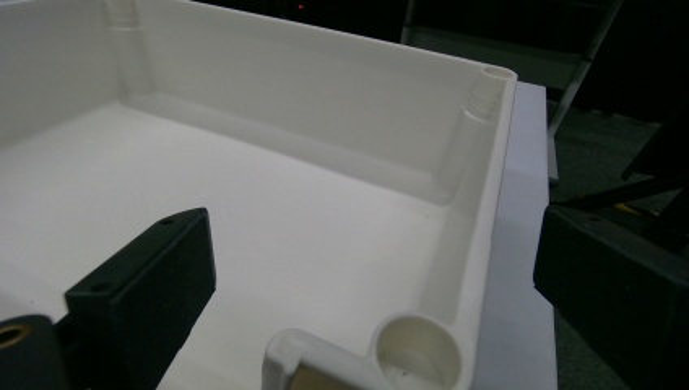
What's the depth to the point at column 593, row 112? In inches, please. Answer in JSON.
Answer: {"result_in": 83.8}
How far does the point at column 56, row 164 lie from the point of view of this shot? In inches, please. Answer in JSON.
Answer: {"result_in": 8.8}
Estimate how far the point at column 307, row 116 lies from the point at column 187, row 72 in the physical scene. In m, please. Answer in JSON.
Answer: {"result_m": 0.109}
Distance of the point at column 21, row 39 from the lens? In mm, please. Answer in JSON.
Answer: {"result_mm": 222}
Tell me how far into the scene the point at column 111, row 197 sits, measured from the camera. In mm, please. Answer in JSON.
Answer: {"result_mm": 206}
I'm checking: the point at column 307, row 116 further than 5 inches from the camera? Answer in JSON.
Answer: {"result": true}
